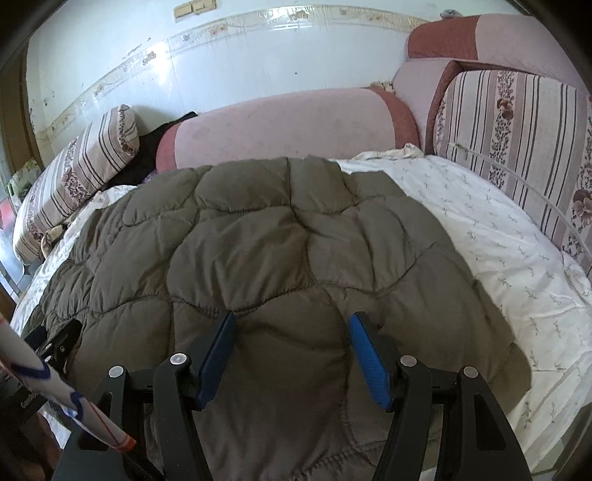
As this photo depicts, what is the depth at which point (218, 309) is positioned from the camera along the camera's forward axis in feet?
0.42

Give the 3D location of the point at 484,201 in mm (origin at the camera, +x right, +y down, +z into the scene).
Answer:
(403, -114, 342)

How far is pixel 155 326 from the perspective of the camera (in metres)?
0.12

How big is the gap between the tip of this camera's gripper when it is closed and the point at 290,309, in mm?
6

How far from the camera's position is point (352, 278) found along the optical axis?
0.485 feet

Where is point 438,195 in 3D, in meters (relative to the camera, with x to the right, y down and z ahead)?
(0.292, -0.119, 0.375)

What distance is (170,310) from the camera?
12.5 cm

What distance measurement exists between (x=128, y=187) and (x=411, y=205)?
0.76 metres

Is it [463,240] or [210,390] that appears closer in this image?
[210,390]

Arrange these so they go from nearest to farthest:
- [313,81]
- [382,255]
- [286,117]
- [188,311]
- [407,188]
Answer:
[188,311]
[382,255]
[407,188]
[286,117]
[313,81]

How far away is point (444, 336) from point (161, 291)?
7.05 inches

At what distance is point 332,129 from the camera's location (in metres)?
0.55

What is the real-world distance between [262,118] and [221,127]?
4.68 inches

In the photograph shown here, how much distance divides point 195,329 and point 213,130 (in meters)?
0.60

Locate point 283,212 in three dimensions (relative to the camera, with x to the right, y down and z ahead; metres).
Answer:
(-0.007, -0.036, 0.187)

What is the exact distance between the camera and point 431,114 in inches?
19.81

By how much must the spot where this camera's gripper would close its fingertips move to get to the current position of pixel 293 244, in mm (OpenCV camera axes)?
(0, -44, 32)

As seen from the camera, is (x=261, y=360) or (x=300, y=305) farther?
(x=300, y=305)

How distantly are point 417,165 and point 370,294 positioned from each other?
51.6cm

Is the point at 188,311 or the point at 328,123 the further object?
the point at 328,123

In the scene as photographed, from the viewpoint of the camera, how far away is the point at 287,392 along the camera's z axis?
0.320ft

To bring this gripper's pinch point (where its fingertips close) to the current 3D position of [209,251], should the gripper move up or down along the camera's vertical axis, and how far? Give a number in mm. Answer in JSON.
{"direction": "up", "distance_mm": 39}

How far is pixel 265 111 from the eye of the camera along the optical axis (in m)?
0.54

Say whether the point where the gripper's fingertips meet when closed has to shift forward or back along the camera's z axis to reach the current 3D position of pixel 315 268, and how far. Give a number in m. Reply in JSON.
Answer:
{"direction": "forward", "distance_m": 0.021}

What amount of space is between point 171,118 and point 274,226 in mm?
901

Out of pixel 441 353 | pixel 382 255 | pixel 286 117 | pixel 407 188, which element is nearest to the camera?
pixel 441 353

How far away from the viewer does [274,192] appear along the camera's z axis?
21.2 cm
